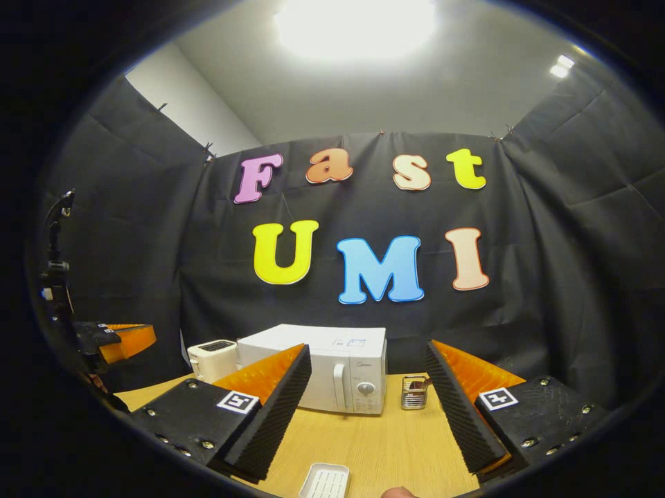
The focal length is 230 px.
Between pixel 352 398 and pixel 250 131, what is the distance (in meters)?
2.94

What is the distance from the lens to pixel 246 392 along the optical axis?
82 mm

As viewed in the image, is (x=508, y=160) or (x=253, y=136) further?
(x=253, y=136)

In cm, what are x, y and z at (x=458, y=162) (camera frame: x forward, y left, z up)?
(91.5, -61.8, 50.8)

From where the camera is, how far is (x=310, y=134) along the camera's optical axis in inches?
93.54

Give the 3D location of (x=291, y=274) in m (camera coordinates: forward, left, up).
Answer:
(0.941, 0.180, -0.122)

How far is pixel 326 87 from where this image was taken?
5.368 feet

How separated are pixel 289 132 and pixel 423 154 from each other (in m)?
2.01

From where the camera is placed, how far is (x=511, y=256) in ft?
2.43

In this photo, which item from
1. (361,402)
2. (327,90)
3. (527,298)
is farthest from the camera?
(327,90)

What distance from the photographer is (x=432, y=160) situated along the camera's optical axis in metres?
0.95

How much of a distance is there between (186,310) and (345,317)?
2.916ft

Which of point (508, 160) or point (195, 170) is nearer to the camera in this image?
point (508, 160)

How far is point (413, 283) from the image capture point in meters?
0.84

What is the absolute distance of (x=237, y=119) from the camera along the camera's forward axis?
1.99m

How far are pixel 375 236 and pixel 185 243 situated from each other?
101.6 cm

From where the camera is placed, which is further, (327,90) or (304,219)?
(327,90)

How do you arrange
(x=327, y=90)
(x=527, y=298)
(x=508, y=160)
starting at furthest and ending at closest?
(x=327, y=90) → (x=508, y=160) → (x=527, y=298)

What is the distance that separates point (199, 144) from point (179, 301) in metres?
1.08

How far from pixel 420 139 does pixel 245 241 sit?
1.08 m

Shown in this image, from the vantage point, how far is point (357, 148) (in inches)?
41.15

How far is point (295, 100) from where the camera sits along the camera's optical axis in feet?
5.96

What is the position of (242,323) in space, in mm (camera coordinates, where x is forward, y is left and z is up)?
(927, 430, -384)
